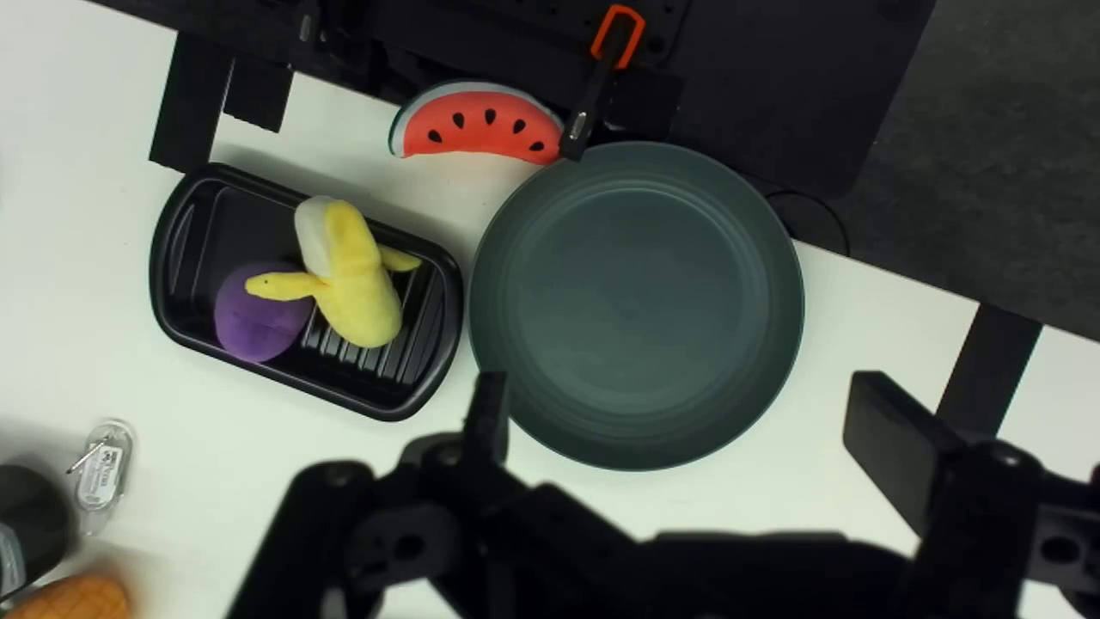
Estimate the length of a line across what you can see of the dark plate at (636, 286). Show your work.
Actual span ≈ 25.2 cm
Edge pixels: (548, 167), (726, 442)
Span in pixels = sqrt((726 - 548)^2 + (442 - 167)^2) = 328 px
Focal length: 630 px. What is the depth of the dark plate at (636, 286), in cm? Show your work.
Distance from the camera = focal length * actual span / span in pixels = 630 * 25.2 / 328 = 48.4 cm
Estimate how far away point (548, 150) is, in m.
0.471
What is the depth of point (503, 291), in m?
0.503
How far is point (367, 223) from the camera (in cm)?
49.0
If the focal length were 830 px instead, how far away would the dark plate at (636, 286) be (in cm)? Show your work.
Distance from the camera = focal length * actual span / span in pixels = 830 * 25.2 / 328 = 63.8 cm
